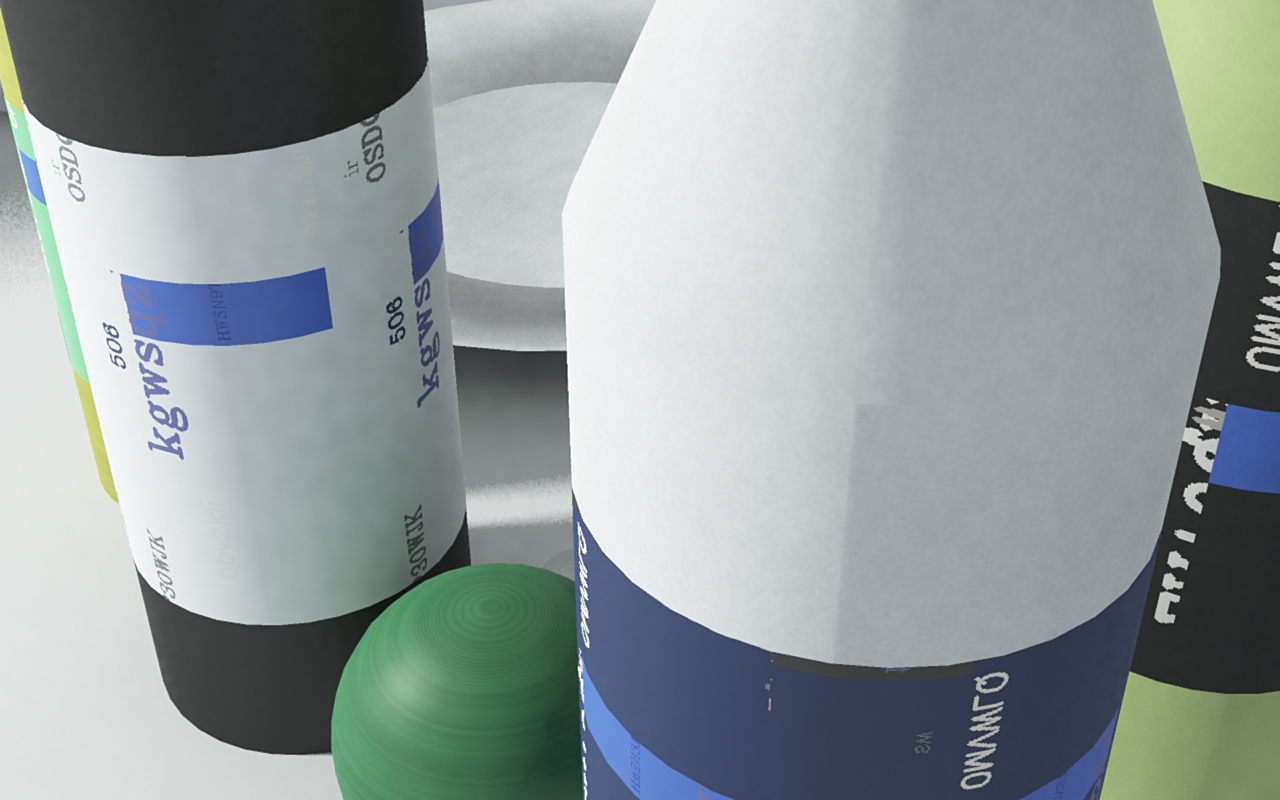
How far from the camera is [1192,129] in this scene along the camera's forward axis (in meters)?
0.275

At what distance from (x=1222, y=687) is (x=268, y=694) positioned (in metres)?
0.200

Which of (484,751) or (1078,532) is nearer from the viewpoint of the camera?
(1078,532)

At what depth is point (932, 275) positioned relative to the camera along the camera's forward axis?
161 mm

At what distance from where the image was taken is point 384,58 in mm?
296

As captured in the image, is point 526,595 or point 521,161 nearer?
point 526,595

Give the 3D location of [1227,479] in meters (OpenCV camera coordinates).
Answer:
(0.108, 0.015, 0.304)

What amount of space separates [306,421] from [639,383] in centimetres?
15.7

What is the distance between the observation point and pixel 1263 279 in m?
0.280

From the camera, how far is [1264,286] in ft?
0.920

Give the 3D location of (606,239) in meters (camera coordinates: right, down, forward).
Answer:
(-0.004, -0.017, 0.180)

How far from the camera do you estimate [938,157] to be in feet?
0.521

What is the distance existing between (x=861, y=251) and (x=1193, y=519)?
175 millimetres

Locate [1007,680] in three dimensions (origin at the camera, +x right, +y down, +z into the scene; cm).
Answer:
(4.2, 3.2, 18.9)

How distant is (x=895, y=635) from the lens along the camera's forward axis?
7.17 inches

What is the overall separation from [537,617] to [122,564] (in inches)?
6.29

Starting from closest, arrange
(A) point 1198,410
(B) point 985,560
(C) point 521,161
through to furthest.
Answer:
(B) point 985,560 < (A) point 1198,410 < (C) point 521,161

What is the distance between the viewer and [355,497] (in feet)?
1.107

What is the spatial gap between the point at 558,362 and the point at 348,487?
171 mm

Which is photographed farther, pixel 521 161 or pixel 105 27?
pixel 521 161

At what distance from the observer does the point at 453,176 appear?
23.20 inches

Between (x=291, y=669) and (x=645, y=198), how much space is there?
0.702 ft

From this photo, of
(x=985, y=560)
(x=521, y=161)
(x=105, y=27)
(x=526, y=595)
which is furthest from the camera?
(x=521, y=161)
